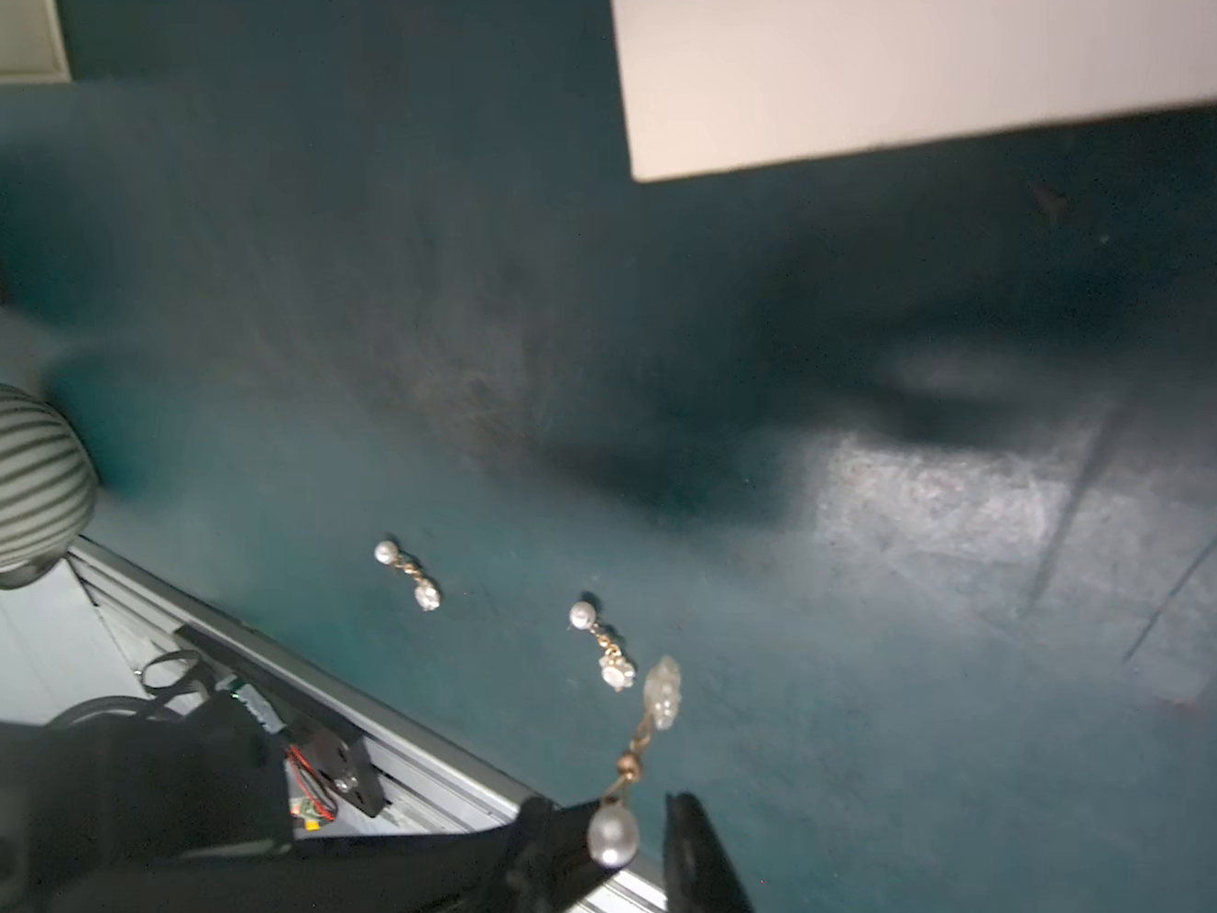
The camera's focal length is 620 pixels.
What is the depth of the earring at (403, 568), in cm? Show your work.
Actual size ≈ 3.2 cm
Edge pixels: (379, 542), (438, 606)
Size in the image = √((438 - 379)² + (606 - 542)²) = 87 px
Distance from the camera = focal length · actual size / size in the image = 620 · 3.2 / 87 = 22.8 cm
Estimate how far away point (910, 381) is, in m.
0.114
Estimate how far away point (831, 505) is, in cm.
13.3
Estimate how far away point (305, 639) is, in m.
0.326
